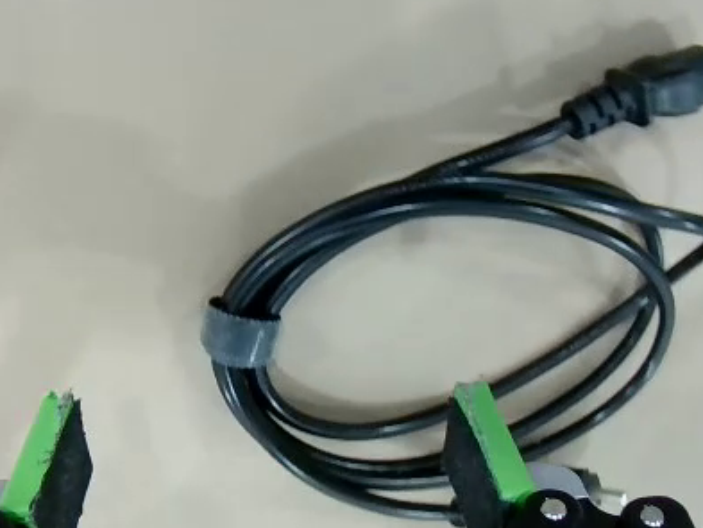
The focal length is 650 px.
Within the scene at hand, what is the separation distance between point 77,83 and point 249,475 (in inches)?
5.41

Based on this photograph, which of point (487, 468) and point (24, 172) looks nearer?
point (487, 468)

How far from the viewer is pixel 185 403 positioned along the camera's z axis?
0.196 metres

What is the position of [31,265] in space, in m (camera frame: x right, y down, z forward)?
(-0.091, 0.001, 0.169)

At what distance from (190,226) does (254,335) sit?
0.036 m

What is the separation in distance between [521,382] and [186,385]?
113 mm

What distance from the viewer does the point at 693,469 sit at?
0.904 ft

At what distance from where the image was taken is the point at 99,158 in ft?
0.538

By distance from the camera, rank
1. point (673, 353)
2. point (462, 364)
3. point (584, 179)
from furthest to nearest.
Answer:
point (673, 353) > point (462, 364) > point (584, 179)

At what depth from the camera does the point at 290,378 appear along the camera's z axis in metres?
0.202

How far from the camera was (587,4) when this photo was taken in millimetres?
183

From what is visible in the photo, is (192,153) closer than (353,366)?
Yes

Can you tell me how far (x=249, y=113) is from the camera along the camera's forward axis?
0.170m

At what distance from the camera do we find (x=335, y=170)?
7.16 inches

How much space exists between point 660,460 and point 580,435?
77mm

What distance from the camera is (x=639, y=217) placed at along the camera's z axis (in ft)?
0.598

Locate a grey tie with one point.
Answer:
[238,337]

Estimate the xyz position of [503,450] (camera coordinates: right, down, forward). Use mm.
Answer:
(29, 35, 117)
